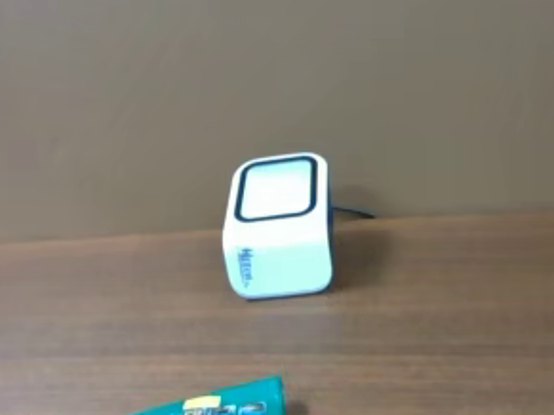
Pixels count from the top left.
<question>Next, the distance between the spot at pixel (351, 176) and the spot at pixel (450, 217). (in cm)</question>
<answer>11</answer>
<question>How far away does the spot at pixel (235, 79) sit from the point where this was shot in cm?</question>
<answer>62</answer>
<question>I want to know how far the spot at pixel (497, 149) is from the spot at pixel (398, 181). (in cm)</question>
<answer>10</answer>
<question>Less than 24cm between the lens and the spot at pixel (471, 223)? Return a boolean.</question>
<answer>False</answer>
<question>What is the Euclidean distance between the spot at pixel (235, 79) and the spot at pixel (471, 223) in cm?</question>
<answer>27</answer>
